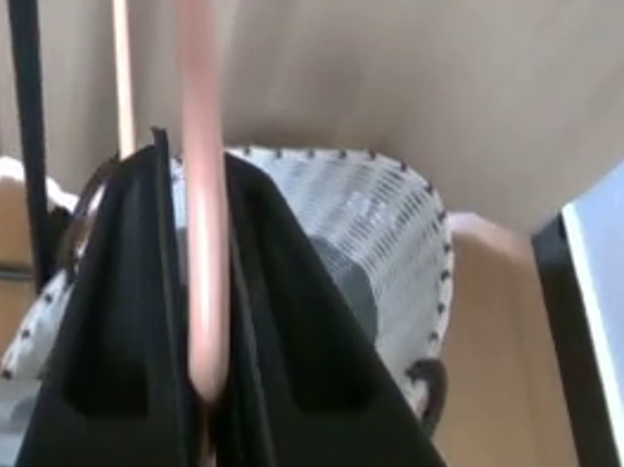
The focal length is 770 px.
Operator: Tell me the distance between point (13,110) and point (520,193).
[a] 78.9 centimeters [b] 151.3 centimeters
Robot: a
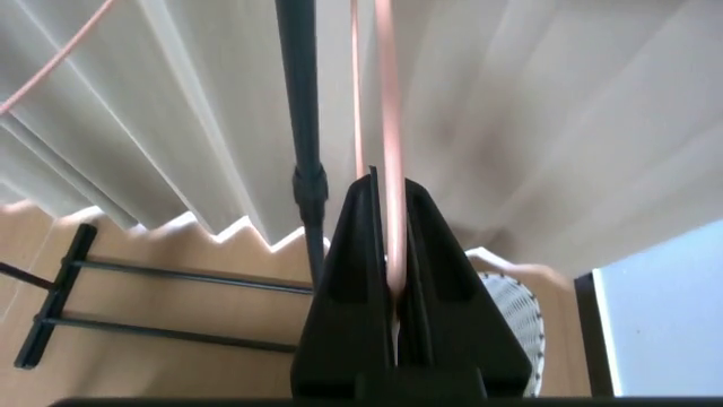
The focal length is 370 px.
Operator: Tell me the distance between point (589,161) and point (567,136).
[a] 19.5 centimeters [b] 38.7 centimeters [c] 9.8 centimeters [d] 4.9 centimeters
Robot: c
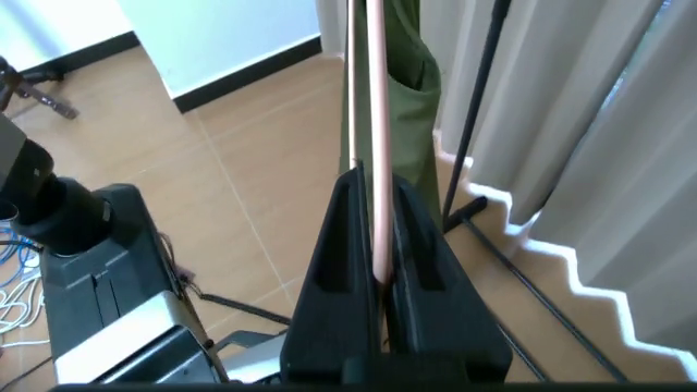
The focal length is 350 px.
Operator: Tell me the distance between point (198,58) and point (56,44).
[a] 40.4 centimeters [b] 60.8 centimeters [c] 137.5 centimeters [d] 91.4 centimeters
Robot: d
